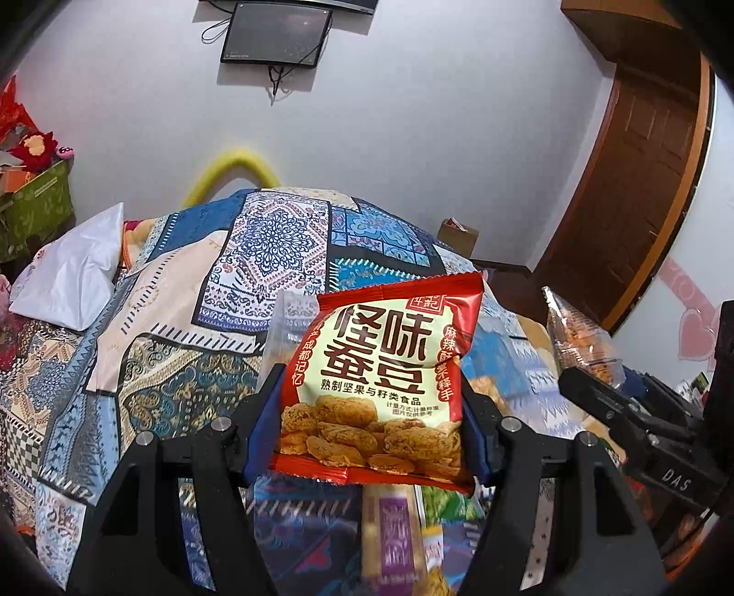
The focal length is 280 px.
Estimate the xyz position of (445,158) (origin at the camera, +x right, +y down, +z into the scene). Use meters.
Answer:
(0.404, -0.713, 1.300)

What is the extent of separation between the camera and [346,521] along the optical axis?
174mm

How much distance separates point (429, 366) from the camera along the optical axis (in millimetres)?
95

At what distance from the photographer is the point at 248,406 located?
3.21 inches

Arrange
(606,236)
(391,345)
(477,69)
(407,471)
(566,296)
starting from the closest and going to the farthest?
1. (407,471)
2. (391,345)
3. (477,69)
4. (606,236)
5. (566,296)

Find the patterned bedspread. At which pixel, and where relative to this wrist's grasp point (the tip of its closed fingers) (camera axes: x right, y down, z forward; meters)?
[183, 366], offset (-0.202, 0.043, 0.124)

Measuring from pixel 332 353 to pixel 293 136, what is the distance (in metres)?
1.225

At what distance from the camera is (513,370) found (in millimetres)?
347

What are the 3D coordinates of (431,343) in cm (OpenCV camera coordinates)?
(2.3, 1.7, 9.9)

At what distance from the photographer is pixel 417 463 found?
77 mm

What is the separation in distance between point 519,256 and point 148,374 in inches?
89.89

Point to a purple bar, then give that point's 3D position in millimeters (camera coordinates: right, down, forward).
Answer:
(394, 537), at (18, 167, 141)

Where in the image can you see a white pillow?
[77,274]

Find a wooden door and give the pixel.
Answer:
(642, 196)

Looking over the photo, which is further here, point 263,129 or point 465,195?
point 465,195

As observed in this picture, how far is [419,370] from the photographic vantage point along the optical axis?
0.308 feet

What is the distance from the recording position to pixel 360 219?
0.518 m

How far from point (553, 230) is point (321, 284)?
2.074 m

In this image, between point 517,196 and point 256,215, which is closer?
point 256,215

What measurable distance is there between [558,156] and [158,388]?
2.199 meters

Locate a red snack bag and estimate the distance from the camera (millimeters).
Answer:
(380, 380), 92 millimeters

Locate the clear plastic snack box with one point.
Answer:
(287,321)

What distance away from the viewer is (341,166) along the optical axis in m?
1.207
